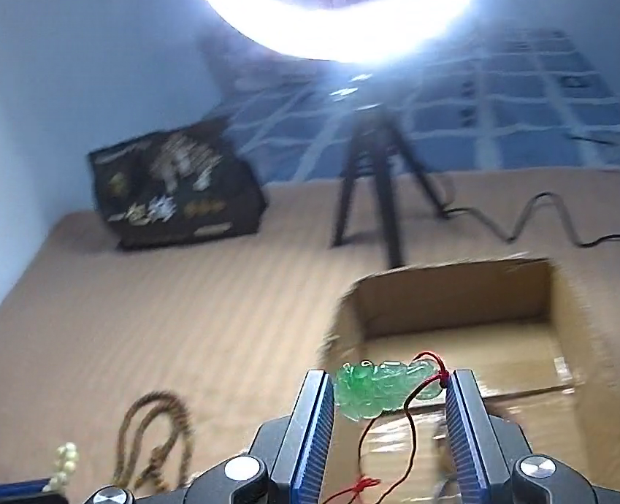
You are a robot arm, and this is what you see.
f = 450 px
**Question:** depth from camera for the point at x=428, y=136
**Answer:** About 70.5 cm.

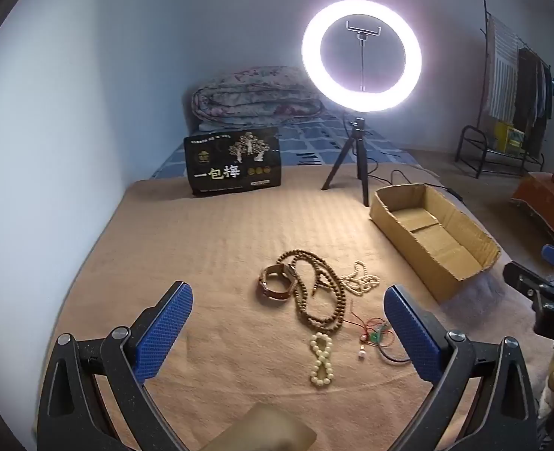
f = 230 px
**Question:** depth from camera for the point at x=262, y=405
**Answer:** About 20.8 cm.

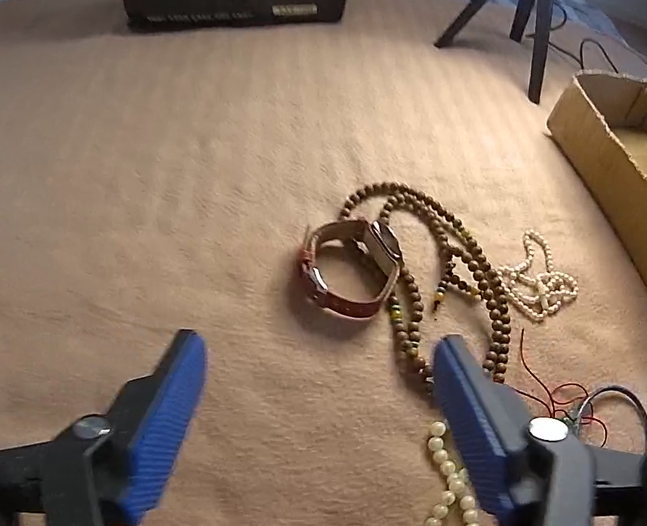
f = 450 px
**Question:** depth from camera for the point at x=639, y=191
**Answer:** About 26.4 cm.

